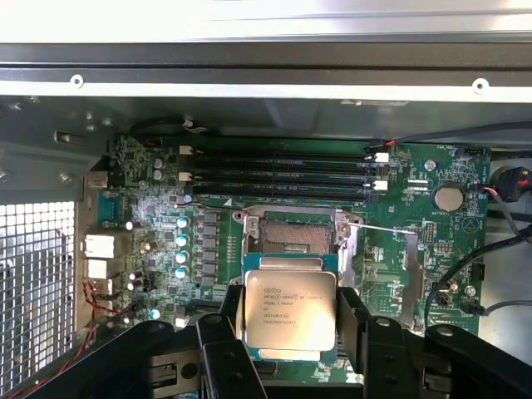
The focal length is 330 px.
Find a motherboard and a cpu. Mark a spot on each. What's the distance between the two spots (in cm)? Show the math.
Motherboard: pixel (416, 211), depth ≈ 25.4 cm
Cpu: pixel (288, 306), depth ≈ 14.2 cm
Offset in the image plane ≈ 11.4 cm
Depth offset = 25.4 − 14.2 = 11.2 cm
Distance = √(offset in the image plane² + depth offset²) = √(11.4² + 11.2²) = 16.0 cm
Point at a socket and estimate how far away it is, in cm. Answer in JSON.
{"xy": [290, 234], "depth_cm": 25.7}
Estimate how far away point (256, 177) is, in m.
0.26
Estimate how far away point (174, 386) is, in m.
0.10
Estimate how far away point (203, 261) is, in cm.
27.2
